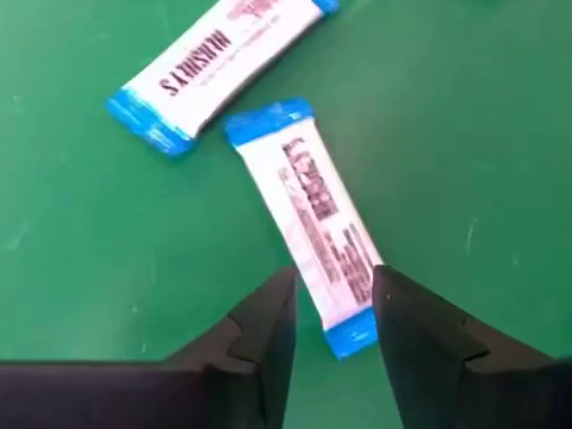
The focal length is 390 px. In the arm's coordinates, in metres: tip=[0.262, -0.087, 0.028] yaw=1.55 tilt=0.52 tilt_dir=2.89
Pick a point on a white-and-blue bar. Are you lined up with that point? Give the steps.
White-and-blue bar: pixel (308, 221)
Spot straight below the gripper: (324, 283)
Error right in the image ≈ -0.005 m
Error up in the image ≈ 0.022 m
Image right, in the arm's axes = (cos(yaw), sin(yaw)) = (cos(1.55), sin(1.55)) = (0.021, 1.000)
Image up, in the arm's axes = (-sin(yaw), cos(yaw)) = (-1.000, 0.021)
Move = error right · image right + error up · image up = -0.005 · (0.021, 1.000) + 0.022 · (-1.000, 0.021) = (-0.022, -0.005) m
Target = tip + move = (0.262, -0.087) + (-0.022, -0.005) = (0.240, -0.092) m
Distance to move = √((-0.022)² + (-0.005)²) = 0.023 m
Lined up (within 0.02 m)? 0.023 ≥ 0.02, so no
